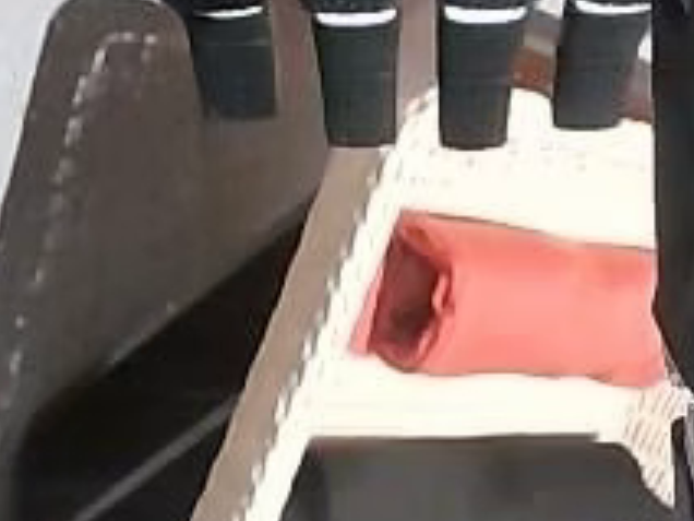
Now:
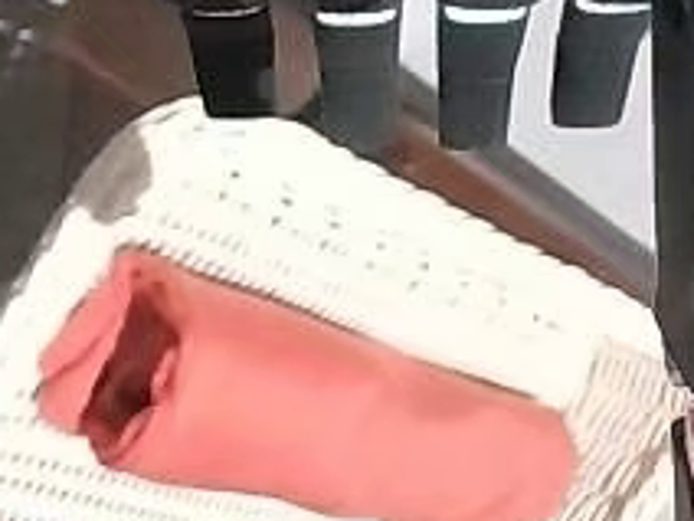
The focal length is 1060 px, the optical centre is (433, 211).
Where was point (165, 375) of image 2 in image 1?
[442, 296]
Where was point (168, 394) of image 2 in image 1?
[449, 309]
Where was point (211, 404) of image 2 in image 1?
[477, 311]
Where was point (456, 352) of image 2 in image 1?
[616, 229]
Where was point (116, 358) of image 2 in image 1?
[384, 293]
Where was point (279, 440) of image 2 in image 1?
[521, 326]
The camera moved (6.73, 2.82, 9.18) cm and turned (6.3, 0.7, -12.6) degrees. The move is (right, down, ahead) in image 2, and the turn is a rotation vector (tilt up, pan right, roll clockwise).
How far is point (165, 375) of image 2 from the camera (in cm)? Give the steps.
In image 1: (442, 296)
Lens distortion: small
With the camera's turn undone = (442, 296) rotated by (-6.3, -0.7, 12.6) degrees = (397, 412)
Shift in x = 397 - 165 = 232 px
Pixels from centre = 397 - 433 = -36 px
Depth = (focal length · move right - pixels from centre · move ahead) / shift = (1060 · 6.73 - (-36) · 9.18) / 232 = (7133.8 - (-330.48)) / 232 = 7464.28 / 232 = 32.2 cm
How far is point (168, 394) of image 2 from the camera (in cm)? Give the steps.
In image 1: (449, 309)
Lens distortion: small
With the camera's turn undone = (449, 309) rotated by (-6.3, -0.7, 12.6) degrees = (401, 427)
Shift in x = 401 - 168 = 233 px
Pixels from centre = 401 - 433 = -32 px
Depth = (focal length · move right - pixels from centre · move ahead) / shift = (1060 · 6.73 - (-32) · 9.18) / 233 = (7133.8 - (-293.76)) / 233 = 7427.56 / 233 = 31.9 cm
